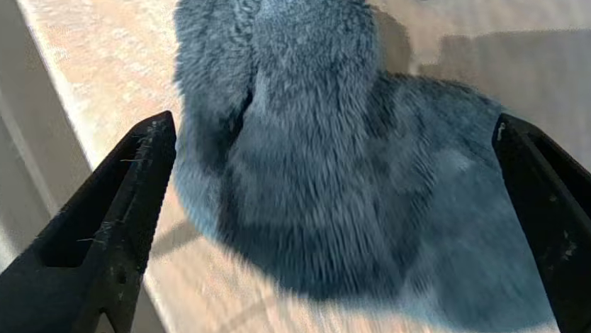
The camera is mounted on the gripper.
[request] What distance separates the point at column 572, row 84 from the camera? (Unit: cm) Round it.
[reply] 15 cm.
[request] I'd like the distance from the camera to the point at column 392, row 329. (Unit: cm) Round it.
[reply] 22 cm.
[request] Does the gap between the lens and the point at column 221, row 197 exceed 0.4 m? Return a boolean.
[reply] False
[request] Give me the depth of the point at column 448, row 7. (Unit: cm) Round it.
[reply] 15 cm.
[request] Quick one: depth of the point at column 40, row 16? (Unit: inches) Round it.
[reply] 8 in.
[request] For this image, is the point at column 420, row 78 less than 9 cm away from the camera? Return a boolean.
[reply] False
